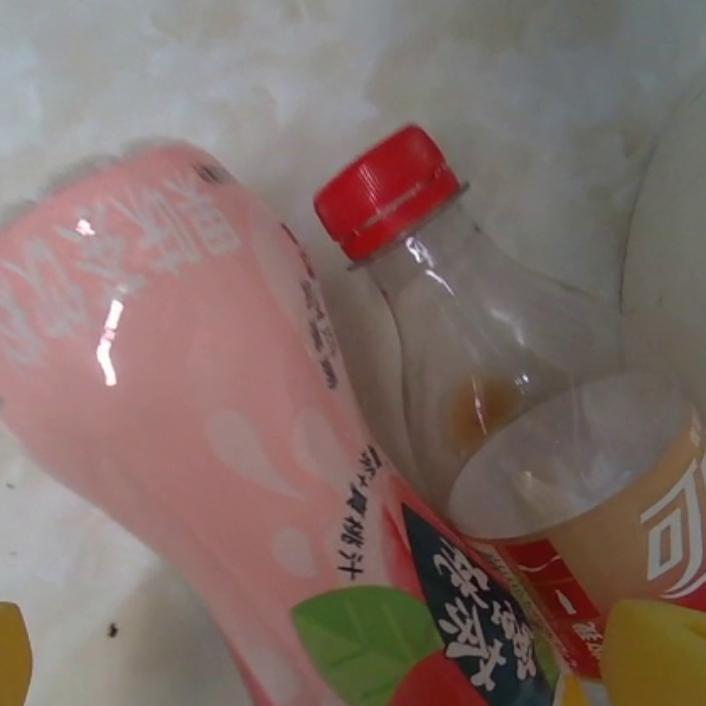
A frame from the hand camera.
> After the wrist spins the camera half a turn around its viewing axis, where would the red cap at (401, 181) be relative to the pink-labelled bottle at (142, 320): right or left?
left
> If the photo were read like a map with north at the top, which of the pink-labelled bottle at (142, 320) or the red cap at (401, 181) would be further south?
the pink-labelled bottle
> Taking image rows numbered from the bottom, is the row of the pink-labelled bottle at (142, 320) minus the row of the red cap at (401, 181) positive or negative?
negative
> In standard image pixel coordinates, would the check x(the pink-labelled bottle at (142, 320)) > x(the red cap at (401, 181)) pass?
no
